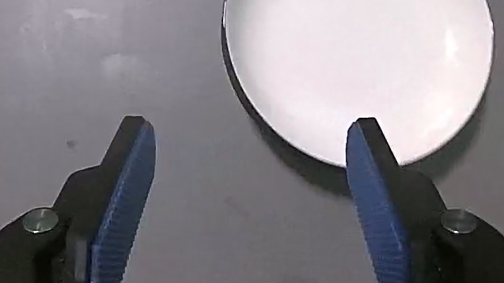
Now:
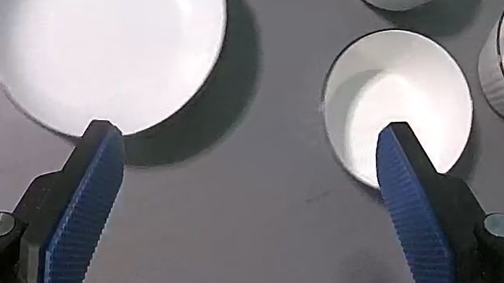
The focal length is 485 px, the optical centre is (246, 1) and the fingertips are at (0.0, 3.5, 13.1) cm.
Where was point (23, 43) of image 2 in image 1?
[261, 23]
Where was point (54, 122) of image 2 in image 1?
[276, 122]
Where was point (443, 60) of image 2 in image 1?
out of view
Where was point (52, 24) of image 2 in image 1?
[297, 14]
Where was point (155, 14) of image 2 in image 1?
[413, 40]
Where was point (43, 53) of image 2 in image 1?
[280, 41]
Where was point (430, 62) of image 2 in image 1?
out of view
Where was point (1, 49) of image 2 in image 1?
[238, 21]
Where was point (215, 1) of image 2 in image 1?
[484, 48]
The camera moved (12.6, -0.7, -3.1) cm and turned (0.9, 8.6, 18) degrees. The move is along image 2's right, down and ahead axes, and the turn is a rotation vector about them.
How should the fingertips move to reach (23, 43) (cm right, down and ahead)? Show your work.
In image 1: (261, 23)
Lens distortion: too large to triangulate
Depth ~ 31.3 cm
Right of the camera ~ -15.6 cm
Down from the camera ~ 2.9 cm
Offset = (right, down, depth) - fingertips = (-15.6, 2.9, 31.3) - (0.0, 3.5, 13.1) = (-15.6, -0.6, 18.2) cm
Is that point where the fingertips would close? no
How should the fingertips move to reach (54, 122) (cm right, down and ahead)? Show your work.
In image 1: (276, 122)
Lens distortion: too large to triangulate
Depth ~ 28.0 cm
Right of the camera ~ -12.0 cm
Down from the camera ~ 7.6 cm
Offset = (right, down, depth) - fingertips = (-12.0, 7.6, 28.0) - (0.0, 3.5, 13.1) = (-12.0, 4.1, 14.9) cm
Is that point where the fingertips would close? no
